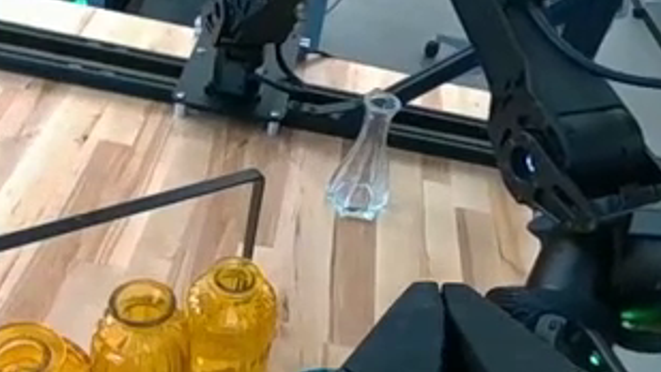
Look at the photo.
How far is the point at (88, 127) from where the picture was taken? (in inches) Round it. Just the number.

30

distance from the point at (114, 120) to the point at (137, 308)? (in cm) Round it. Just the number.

43

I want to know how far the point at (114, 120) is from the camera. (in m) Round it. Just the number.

0.78

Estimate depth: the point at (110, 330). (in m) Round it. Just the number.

0.39

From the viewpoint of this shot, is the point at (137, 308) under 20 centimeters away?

nope

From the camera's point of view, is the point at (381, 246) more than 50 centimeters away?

yep

